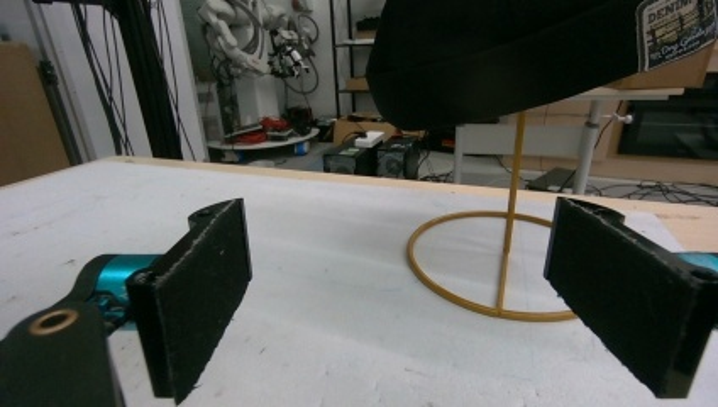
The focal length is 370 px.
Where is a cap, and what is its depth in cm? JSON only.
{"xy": [508, 55], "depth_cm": 16.8}
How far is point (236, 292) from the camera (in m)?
0.089
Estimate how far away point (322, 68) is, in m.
3.293
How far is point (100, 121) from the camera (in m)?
1.655
